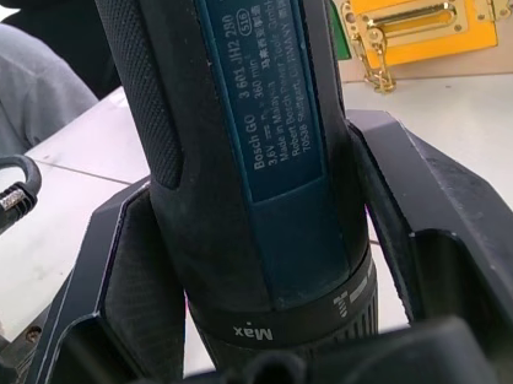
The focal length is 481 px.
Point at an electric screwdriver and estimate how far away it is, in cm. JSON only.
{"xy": [232, 93], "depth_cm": 6.3}
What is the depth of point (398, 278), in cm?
6.5
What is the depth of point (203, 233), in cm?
7.2
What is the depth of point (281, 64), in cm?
6.4
